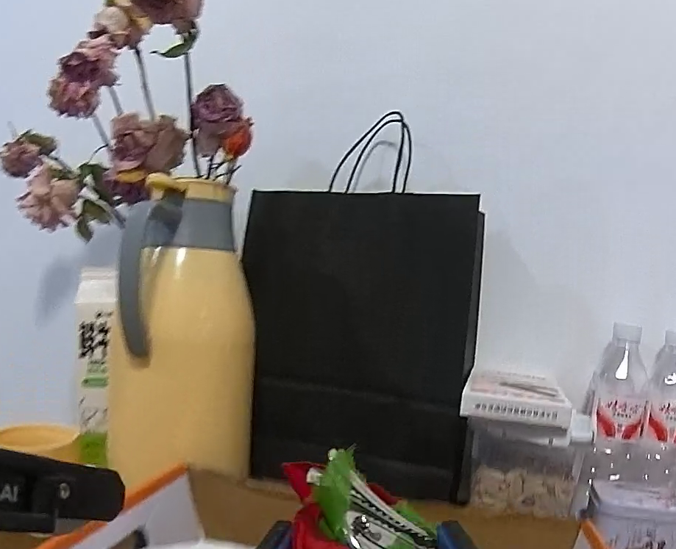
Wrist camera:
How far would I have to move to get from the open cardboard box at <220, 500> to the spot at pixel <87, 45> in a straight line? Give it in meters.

The distance is about 0.470m.

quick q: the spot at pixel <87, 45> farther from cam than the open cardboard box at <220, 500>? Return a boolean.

True

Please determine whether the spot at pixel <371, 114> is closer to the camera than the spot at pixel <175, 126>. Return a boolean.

False

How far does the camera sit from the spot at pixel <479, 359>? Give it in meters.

It's roughly 0.602m from the lens.

